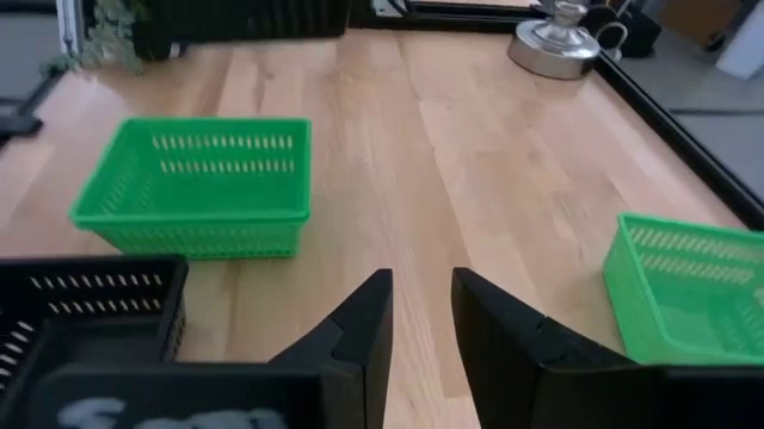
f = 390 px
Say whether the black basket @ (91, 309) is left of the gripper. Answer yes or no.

Yes

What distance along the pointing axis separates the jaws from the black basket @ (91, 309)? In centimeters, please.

Around 11.1 centimeters

